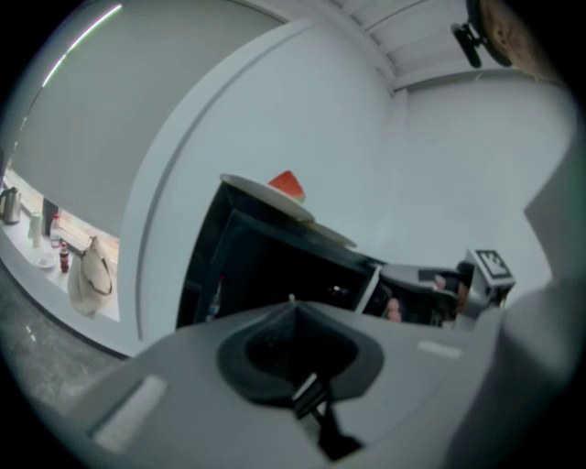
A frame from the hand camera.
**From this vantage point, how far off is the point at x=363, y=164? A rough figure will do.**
Its depth is about 69 cm.

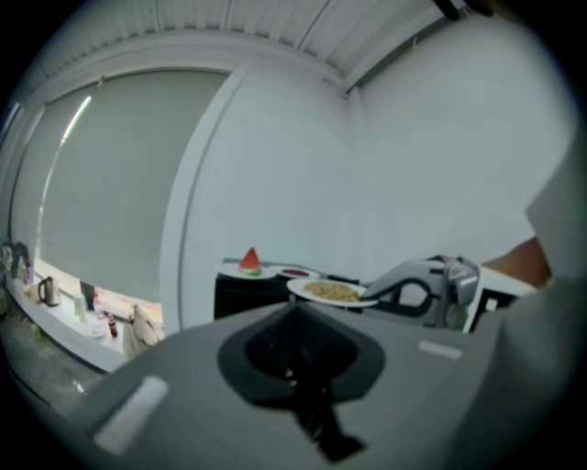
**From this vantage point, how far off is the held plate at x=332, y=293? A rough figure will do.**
Its depth is about 19 cm.

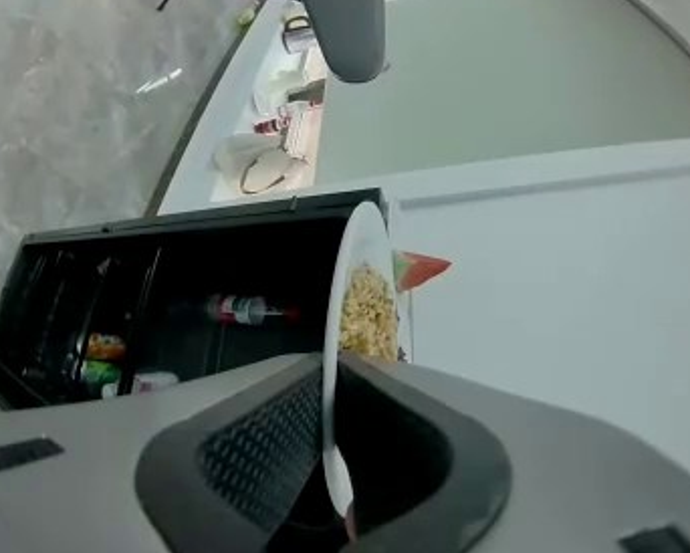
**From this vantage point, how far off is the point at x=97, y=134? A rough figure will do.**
Its depth is about 83 cm.

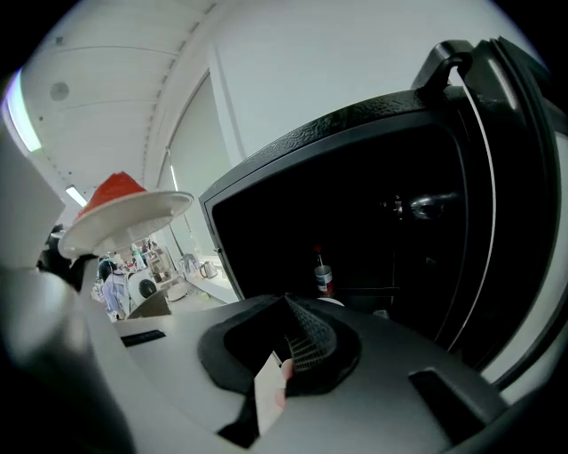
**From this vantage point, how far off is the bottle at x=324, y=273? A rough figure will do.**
Its depth is about 43 cm.

